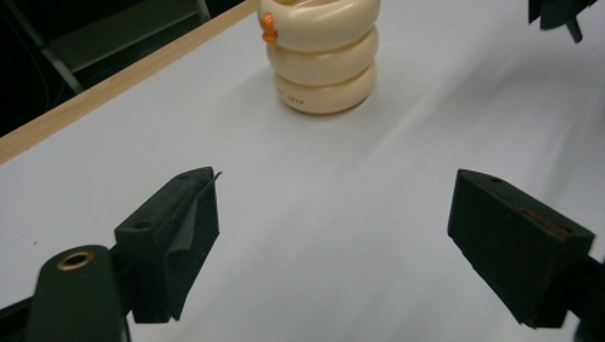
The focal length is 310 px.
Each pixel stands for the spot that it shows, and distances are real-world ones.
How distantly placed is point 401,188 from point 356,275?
0.258 ft

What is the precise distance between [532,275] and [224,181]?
23.1cm

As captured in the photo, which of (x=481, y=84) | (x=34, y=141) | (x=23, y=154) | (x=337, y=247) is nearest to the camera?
(x=337, y=247)

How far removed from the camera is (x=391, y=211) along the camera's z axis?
0.229 meters

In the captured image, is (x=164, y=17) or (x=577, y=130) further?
(x=164, y=17)

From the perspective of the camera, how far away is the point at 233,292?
205 millimetres

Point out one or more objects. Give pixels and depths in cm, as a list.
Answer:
- cream ringed holder [324,67]: 25.6 cm

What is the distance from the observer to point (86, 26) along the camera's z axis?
1.361 meters

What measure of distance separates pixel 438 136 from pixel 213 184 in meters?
0.228

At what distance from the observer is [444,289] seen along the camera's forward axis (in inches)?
7.52

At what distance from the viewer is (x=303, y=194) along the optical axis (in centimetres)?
24.8

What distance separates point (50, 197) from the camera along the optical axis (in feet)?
0.918

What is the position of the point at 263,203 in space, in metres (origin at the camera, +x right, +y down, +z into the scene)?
(-0.031, 0.025, 0.248)

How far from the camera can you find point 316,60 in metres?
0.253

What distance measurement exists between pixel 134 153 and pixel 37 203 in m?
0.091

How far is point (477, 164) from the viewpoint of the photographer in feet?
0.805

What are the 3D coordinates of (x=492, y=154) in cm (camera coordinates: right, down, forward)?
(15.4, -1.4, 24.9)
